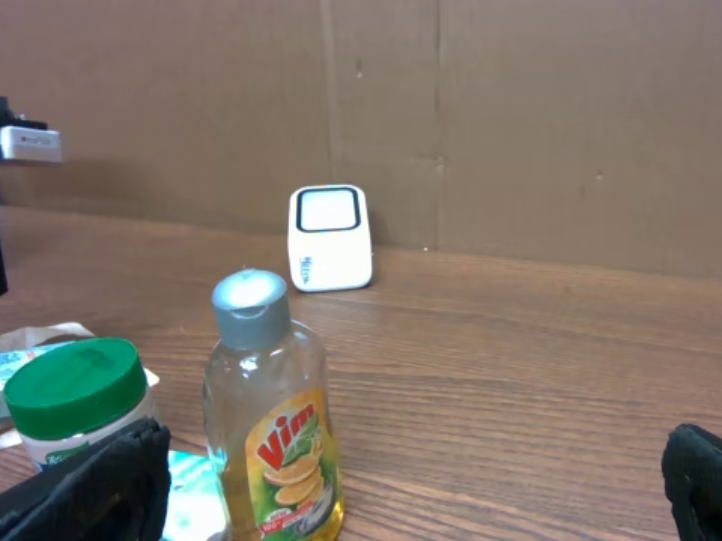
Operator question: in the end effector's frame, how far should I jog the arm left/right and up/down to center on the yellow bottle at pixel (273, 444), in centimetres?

The gripper should go 7.4 cm left and 9.8 cm down.

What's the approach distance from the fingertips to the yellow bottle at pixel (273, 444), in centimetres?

10.0 cm forward.

